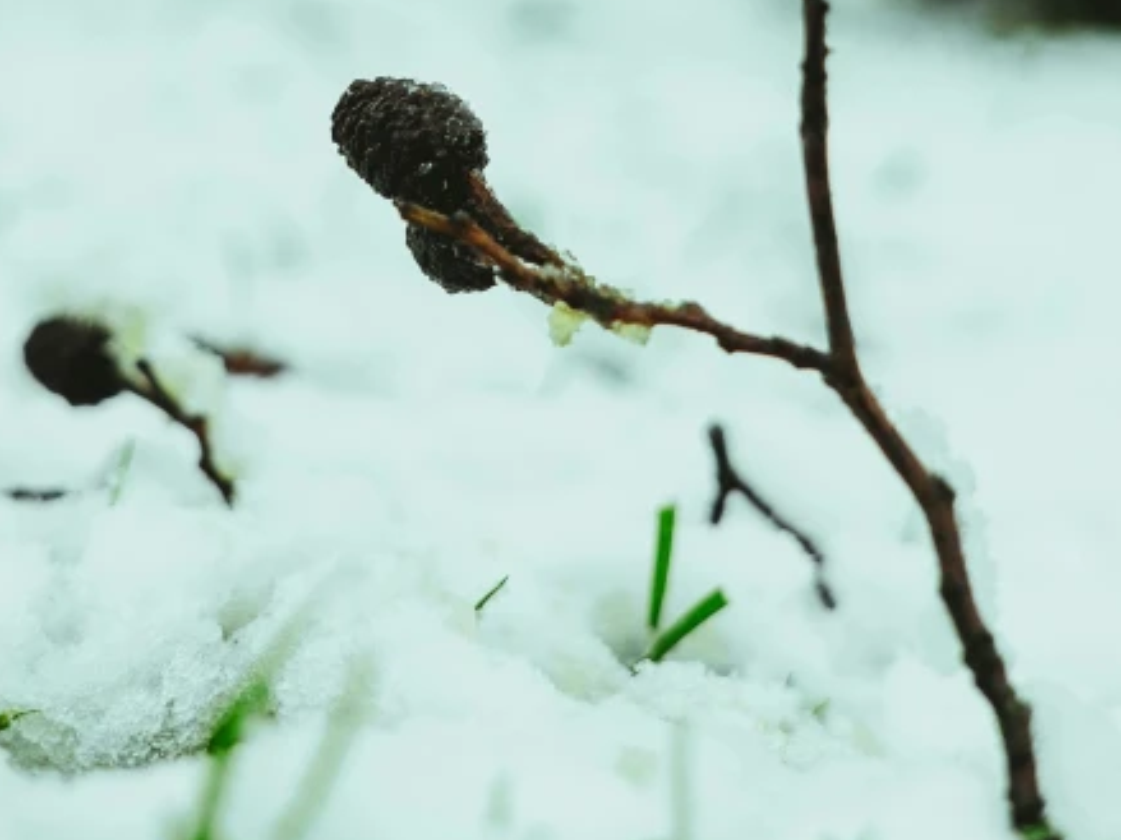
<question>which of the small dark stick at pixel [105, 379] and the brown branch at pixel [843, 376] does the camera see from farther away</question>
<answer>The small dark stick</answer>
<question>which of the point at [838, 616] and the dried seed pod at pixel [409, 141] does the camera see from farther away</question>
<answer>The point at [838, 616]</answer>
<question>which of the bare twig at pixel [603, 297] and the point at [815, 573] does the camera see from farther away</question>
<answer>The point at [815, 573]</answer>
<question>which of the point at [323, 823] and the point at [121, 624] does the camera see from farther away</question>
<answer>The point at [121, 624]</answer>
